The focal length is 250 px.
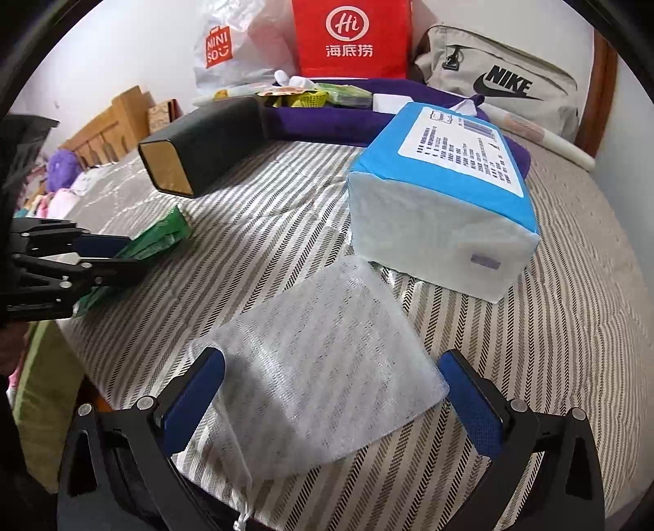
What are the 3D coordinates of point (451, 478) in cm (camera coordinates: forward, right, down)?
(7.6, 5.3, 8.9)

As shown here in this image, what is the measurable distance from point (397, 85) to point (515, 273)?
1.233 feet

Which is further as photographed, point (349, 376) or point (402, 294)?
point (402, 294)

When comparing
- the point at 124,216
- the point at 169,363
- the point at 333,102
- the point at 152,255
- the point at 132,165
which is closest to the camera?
the point at 169,363

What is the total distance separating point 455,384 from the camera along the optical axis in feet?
0.30

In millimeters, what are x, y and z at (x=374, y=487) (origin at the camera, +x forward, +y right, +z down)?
(78, 18, 88)

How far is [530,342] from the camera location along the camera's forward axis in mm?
107

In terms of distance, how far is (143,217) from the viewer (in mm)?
190

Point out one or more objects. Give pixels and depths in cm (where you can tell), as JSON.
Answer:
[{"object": "striped bed cover", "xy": [572, 327]}, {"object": "blue tissue pack", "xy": [441, 213], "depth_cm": 9.4}, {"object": "white mesh drawstring pouch", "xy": [319, 367]}, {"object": "grey backpack", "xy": [503, 77]}]

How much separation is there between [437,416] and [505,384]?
41 mm

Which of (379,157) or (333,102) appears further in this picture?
(333,102)

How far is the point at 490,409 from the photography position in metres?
0.06

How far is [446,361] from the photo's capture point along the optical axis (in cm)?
10.1

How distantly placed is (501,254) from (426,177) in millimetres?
48

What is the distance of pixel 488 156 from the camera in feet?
0.35

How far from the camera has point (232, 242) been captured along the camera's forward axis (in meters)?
0.16

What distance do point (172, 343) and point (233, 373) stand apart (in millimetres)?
44

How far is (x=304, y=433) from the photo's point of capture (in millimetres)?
93
